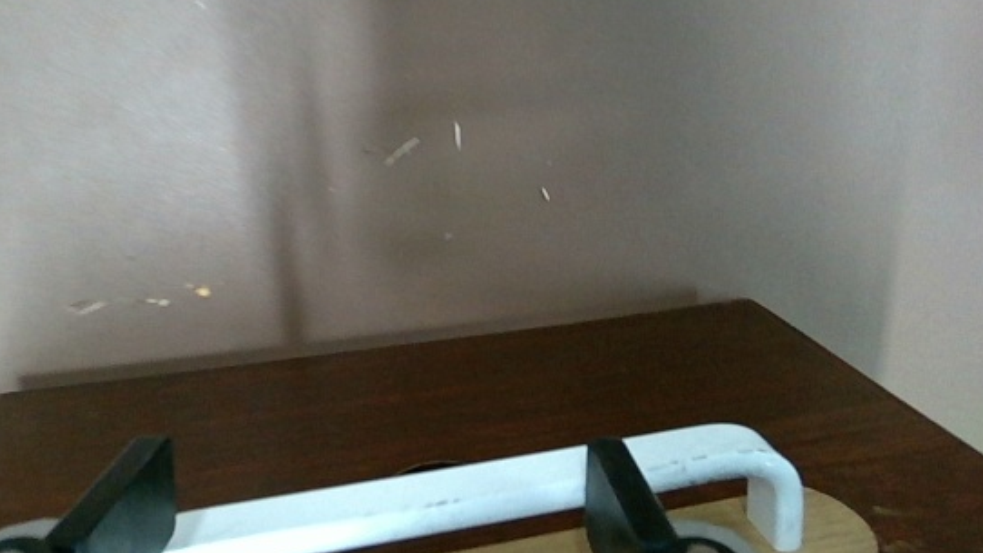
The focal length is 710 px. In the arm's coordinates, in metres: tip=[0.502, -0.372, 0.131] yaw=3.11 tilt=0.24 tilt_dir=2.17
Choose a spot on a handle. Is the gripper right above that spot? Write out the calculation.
Handle: pixel (474, 492)
Going straight down, the gripper lands at: (351, 248)
Offset right in the image ≈ 0.022 m
Offset up in the image ≈ -0.011 m
Image right, in the arm's axes = (cos(yaw), sin(yaw)) = (cos(3.11), sin(3.11)) = (-1.000, 0.032)
Image up, in the arm's axes = (-sin(yaw), cos(yaw)) = (-0.032, -1.000)
Move = offset right * image right + offset up * image up = 0.022 * (-1.000, 0.032) + (-0.011) * (-0.032, -1.000) = (-0.022, 0.012) m
Target = tip + move = (0.502, -0.372) + (-0.022, 0.012) = (0.480, -0.360) m
Length of the move = sqrt((-0.022)^2 + 0.012^2) = 0.025 m
Lined up (within 0.02 m)? 0.025 >= 0.02, so no
